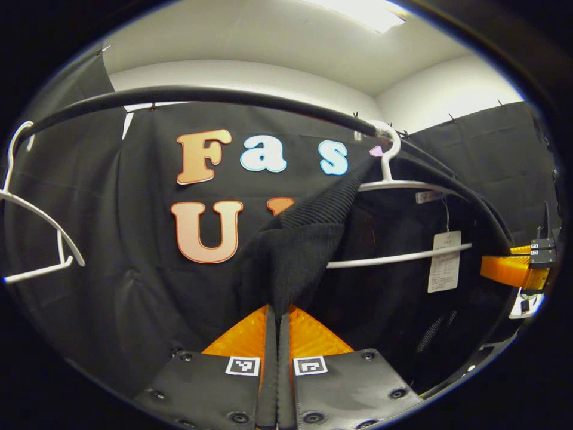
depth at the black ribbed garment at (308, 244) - 0.143 metres
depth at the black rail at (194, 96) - 0.102 metres
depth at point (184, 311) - 0.730 metres
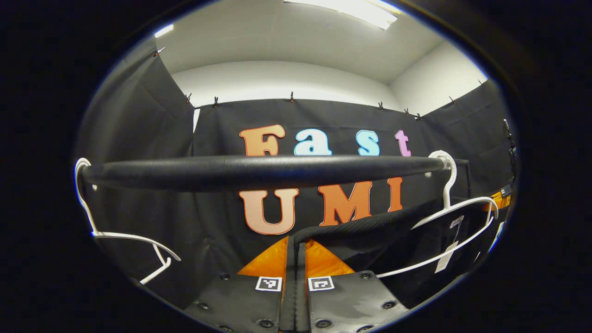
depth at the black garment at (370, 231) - 0.149 metres
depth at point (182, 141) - 0.674 metres
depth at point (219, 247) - 0.679 metres
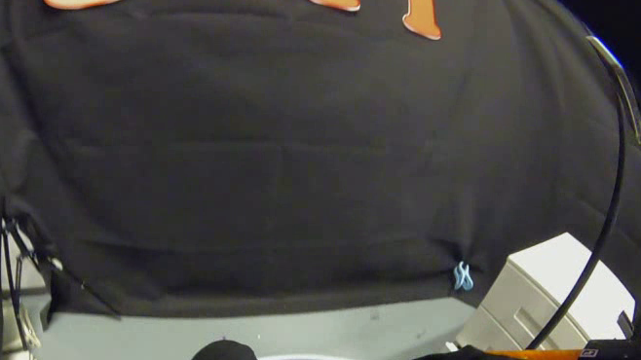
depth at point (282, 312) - 1.009 metres
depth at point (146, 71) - 0.567 metres
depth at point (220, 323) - 0.904 metres
